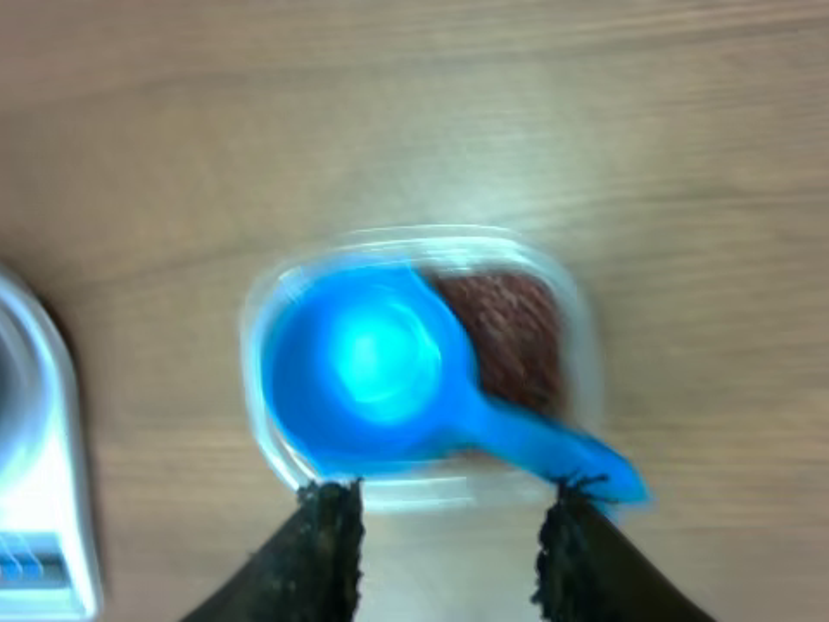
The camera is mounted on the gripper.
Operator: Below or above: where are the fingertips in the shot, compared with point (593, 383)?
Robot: Below.
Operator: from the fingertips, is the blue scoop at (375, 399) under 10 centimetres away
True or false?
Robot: False.
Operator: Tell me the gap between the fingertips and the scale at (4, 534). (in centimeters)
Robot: 38.5 centimetres.
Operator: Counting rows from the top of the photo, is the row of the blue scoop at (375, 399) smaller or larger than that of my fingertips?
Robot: Smaller.
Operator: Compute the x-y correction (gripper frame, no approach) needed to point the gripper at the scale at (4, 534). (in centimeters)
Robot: 28.0 centimetres left, 19.5 centimetres down.
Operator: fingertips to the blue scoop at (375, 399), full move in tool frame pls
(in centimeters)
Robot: 4.3 centimetres left, 8.4 centimetres down, 16.0 centimetres forward.
